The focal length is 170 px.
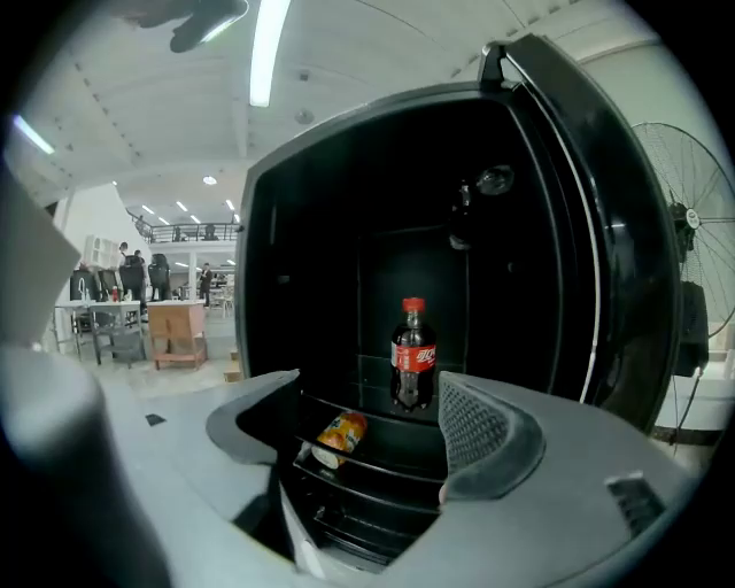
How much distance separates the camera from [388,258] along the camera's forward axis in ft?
1.46

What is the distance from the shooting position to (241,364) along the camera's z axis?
204 millimetres

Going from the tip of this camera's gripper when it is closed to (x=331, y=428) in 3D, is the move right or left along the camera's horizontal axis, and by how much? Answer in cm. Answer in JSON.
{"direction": "left", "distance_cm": 5.8}

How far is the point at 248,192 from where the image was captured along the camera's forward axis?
0.691ft

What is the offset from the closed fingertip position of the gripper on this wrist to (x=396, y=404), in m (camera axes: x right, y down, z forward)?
(0.050, 0.114, 0.117)

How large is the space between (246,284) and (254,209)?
0.351 ft

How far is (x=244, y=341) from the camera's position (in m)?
0.20

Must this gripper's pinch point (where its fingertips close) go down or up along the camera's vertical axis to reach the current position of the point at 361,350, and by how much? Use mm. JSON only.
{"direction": "down", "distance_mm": 119}

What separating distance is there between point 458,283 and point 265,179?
1.384ft

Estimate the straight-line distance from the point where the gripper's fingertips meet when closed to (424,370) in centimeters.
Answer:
13.9

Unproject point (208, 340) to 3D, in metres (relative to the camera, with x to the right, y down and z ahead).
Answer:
(-2.016, 0.645, 1.699)

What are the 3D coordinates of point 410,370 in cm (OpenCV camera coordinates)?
(5.5, 10.3, 20.6)

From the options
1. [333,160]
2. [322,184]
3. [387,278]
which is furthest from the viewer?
[387,278]

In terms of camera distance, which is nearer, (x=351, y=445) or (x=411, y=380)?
(x=411, y=380)

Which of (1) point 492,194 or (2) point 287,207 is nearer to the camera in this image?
(1) point 492,194

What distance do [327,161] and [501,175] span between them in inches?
7.77

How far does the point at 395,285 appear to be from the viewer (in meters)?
0.44

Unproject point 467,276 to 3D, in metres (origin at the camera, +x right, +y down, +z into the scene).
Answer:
(0.230, -0.031, 0.363)

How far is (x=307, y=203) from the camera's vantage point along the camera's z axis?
28.3cm

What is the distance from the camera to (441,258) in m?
0.39

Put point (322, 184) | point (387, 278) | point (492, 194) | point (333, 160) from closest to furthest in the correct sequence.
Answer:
point (492, 194) → point (333, 160) → point (322, 184) → point (387, 278)

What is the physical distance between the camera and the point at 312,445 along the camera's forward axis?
221 mm

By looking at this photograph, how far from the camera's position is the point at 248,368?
20.0 centimetres

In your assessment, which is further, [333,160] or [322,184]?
[322,184]

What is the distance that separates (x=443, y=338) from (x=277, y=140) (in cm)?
302.2

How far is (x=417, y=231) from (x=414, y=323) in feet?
0.90

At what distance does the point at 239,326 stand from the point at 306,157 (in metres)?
0.24
